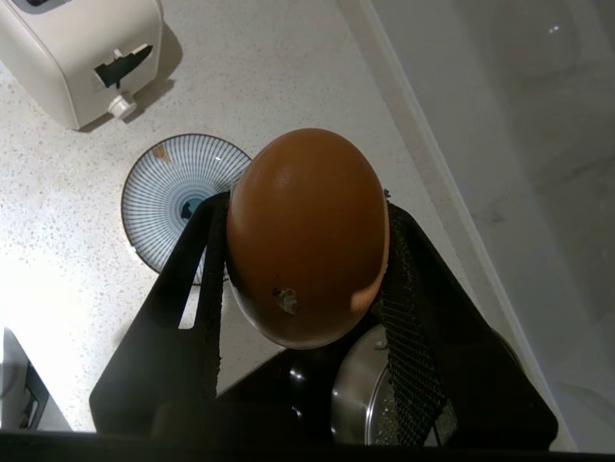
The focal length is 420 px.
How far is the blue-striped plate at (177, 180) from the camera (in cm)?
47.6
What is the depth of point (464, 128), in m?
0.560
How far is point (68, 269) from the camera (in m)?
0.445
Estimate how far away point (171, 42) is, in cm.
50.0
